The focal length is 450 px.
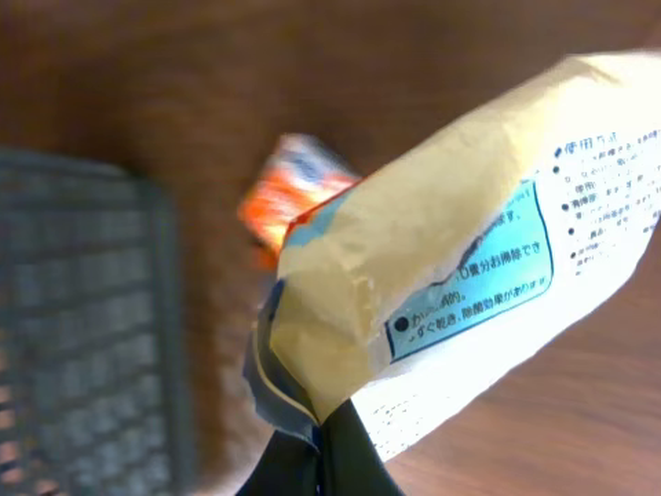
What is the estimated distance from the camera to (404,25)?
0.28m

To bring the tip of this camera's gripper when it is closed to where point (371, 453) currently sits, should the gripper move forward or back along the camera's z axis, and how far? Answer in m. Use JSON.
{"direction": "back", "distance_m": 0.031}

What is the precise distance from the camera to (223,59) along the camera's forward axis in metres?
0.36

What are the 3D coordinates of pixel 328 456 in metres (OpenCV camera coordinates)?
(0.000, 0.030, 0.065)

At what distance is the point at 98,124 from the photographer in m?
0.45

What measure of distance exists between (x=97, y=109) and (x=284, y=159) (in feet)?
0.88

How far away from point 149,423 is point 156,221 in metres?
0.18

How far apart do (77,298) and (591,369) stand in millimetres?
342

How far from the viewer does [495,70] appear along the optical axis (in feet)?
0.84

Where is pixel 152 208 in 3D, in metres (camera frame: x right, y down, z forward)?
(-0.160, -0.035, 0.399)

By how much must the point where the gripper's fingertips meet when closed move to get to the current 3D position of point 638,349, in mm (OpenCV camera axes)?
(165, 20, 141)

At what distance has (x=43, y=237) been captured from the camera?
0.30 metres

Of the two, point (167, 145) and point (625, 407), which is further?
point (167, 145)

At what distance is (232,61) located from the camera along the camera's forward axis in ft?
1.16

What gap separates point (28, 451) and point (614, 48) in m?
0.42

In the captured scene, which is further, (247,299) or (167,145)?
(167,145)

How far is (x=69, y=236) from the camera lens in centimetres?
32.2

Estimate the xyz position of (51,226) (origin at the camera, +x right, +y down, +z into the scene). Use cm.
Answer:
(-19.6, -1.5, 31.0)

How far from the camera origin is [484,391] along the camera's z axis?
0.28m

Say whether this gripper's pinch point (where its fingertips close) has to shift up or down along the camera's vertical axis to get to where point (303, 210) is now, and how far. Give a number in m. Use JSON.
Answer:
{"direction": "up", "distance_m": 0.059}

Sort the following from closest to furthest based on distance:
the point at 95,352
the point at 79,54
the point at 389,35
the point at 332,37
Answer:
the point at 389,35 < the point at 332,37 < the point at 95,352 < the point at 79,54

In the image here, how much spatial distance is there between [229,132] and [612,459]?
1.111 ft

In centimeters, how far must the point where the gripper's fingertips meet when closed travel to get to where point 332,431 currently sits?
2.4

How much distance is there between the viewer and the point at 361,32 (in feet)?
0.96

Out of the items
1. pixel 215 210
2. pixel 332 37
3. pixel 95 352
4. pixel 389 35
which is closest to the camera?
pixel 389 35

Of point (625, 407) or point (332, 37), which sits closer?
point (625, 407)

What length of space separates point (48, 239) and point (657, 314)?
375 millimetres
